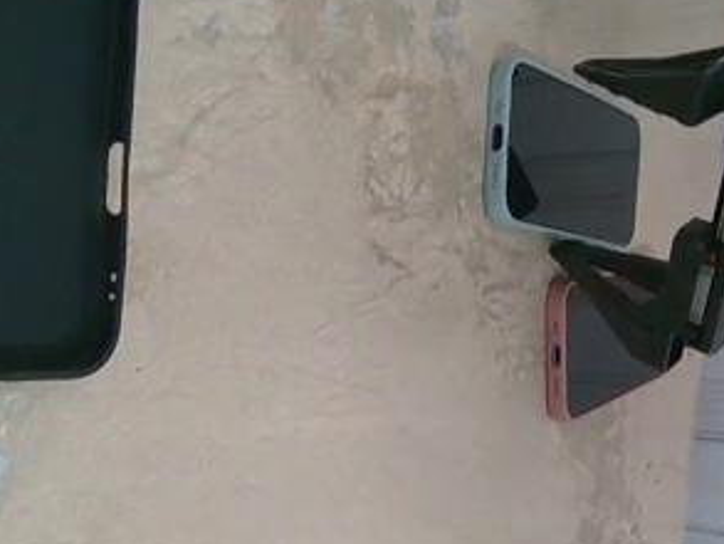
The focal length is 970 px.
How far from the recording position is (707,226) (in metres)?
0.40

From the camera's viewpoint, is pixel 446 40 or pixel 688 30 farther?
pixel 688 30

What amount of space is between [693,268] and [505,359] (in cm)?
9.7

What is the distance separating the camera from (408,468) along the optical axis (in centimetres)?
38.7

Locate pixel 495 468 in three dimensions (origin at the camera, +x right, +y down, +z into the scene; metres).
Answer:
(0.063, 0.093, 0.446)

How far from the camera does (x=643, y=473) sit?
60.4 centimetres

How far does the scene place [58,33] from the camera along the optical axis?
0.25 meters

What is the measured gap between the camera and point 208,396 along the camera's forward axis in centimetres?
29.8

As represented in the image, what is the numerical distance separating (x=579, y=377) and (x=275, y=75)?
0.25m

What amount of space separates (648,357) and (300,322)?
0.18m

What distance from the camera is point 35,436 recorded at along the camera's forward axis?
24.9 centimetres

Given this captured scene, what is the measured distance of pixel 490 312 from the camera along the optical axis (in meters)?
0.44

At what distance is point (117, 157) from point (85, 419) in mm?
70

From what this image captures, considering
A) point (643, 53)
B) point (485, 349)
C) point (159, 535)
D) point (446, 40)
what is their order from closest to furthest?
1. point (159, 535)
2. point (446, 40)
3. point (485, 349)
4. point (643, 53)

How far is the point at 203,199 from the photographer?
0.972 ft

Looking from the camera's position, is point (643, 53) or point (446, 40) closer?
point (446, 40)

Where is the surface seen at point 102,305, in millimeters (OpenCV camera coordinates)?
(-69, 9, 262)

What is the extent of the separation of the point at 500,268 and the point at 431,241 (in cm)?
6.0

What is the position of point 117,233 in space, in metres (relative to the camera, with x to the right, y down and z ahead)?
(-0.064, -0.009, 0.263)

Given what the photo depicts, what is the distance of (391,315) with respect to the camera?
1.231 ft

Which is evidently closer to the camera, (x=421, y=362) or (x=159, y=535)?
(x=159, y=535)

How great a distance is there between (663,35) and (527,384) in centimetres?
25.8

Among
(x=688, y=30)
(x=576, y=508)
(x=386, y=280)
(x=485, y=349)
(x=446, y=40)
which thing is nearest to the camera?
(x=386, y=280)
